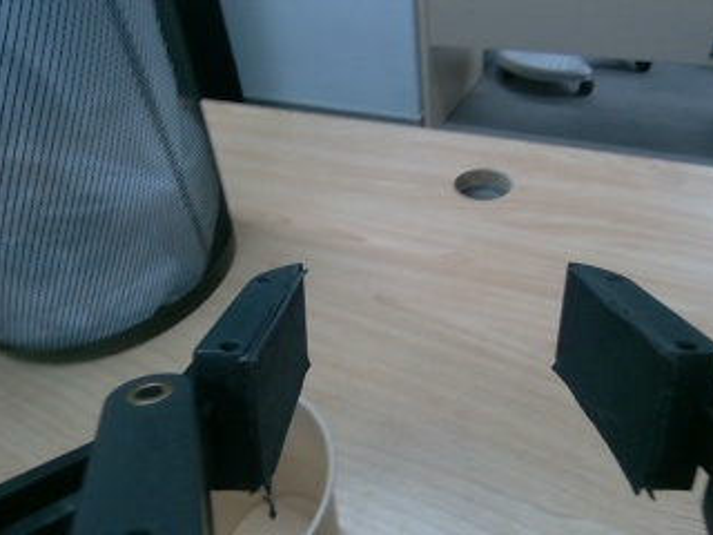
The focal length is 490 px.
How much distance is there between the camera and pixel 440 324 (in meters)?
0.306

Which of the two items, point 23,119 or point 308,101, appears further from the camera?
point 308,101

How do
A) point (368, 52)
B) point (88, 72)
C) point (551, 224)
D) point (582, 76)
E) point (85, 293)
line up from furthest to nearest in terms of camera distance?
1. point (582, 76)
2. point (368, 52)
3. point (551, 224)
4. point (85, 293)
5. point (88, 72)

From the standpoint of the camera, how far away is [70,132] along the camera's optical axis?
25.6 cm

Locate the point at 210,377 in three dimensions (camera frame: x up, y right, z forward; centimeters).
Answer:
(-1.6, -2.1, 7.1)

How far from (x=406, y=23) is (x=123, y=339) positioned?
1428 mm

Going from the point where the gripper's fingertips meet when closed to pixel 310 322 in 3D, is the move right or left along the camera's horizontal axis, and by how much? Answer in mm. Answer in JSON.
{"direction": "left", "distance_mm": 47}

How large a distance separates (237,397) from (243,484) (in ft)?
0.049

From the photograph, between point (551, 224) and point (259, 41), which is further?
point (259, 41)

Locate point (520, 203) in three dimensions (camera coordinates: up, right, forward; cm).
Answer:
(5.2, 13.5, 38.9)

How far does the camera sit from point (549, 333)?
288 mm

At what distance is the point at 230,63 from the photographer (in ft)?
5.447

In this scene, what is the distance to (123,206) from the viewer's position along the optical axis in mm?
287

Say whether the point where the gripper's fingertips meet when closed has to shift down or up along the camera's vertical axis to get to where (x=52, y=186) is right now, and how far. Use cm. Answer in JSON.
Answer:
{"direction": "up", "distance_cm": 4.9}

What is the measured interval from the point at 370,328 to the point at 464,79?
177.7cm

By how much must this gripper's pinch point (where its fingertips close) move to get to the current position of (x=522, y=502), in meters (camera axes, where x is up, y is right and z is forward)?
(-0.103, 0.060, 0.108)

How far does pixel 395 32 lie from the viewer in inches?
59.30

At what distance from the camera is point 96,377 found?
0.313m

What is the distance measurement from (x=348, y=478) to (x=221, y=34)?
5.465ft

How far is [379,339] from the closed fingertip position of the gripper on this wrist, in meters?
0.196

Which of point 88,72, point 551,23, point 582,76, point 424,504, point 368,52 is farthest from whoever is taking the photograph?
point 582,76

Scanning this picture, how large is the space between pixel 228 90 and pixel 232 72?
62 millimetres

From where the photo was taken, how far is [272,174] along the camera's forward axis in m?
0.474

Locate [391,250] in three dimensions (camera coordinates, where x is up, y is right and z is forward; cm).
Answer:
(1.3, 2.7, 36.6)

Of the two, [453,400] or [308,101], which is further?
[308,101]

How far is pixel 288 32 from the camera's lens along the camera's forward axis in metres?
1.695
